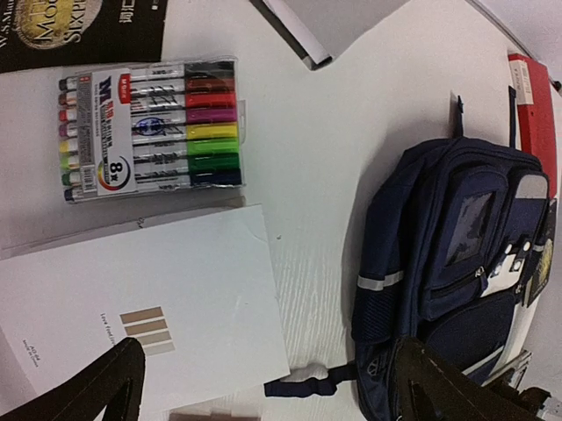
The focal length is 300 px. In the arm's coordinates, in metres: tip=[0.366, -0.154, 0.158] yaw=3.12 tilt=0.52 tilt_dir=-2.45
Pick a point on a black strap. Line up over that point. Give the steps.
Black strap: at (313, 386)
Going straight down, the gripper lands at: (208, 263)
Gap right in the picture ~ 0.106 m
Gap up in the picture ~ -0.166 m
Picture right, in the arm's axes = (cos(yaw), sin(yaw)) = (cos(3.12), sin(3.12)) = (-1.000, 0.022)
Picture up, in the arm's axes = (-sin(yaw), cos(yaw)) = (-0.022, -1.000)
Move = gap right * picture right + gap up * picture up = 0.106 * (-1.000, 0.022) + (-0.166) * (-0.022, -1.000) = (-0.102, 0.168) m
Target = tip + move = (0.366, -0.154) + (-0.102, 0.168) = (0.264, 0.014) m
Distance to move = sqrt((-0.102)**2 + 0.168**2) = 0.197 m
Already lined up (within 0.02 m)? 0.197 >= 0.02, so no
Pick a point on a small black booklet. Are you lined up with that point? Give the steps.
Small black booklet: at (44, 32)
Going straight down, the gripper lands at: (208, 263)
Gap right in the picture ~ -0.134 m
Gap up in the picture ~ 0.183 m
Picture right, in the arm's axes = (cos(yaw), sin(yaw)) = (cos(3.12), sin(3.12)) = (-1.000, 0.022)
Picture up, in the arm's axes = (-sin(yaw), cos(yaw)) = (-0.022, -1.000)
Move = gap right * picture right + gap up * picture up = -0.134 * (-1.000, 0.022) + 0.183 * (-0.022, -1.000) = (0.130, -0.186) m
Target = tip + move = (0.366, -0.154) + (0.130, -0.186) = (0.496, -0.340) m
Distance to move = sqrt(0.130**2 + (-0.186)**2) = 0.227 m
Lined up (within 0.02 m)? 0.227 >= 0.02, so no
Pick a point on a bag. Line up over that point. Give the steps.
Bag: at (453, 225)
Going straight down, the gripper lands at: (208, 263)
Gap right in the picture ~ 0.223 m
Gap up in the picture ~ 0.013 m
Picture right, in the arm's axes = (cos(yaw), sin(yaw)) = (cos(3.12), sin(3.12)) = (-1.000, 0.022)
Picture up, in the arm's axes = (-sin(yaw), cos(yaw)) = (-0.022, -1.000)
Move = gap right * picture right + gap up * picture up = 0.223 * (-1.000, 0.022) + 0.013 * (-0.022, -1.000) = (-0.223, -0.008) m
Target = tip + move = (0.366, -0.154) + (-0.223, -0.008) = (0.143, -0.162) m
Distance to move = sqrt((-0.223)**2 + (-0.008)**2) = 0.223 m
Already lined up (within 0.02 m)? 0.223 >= 0.02, so no
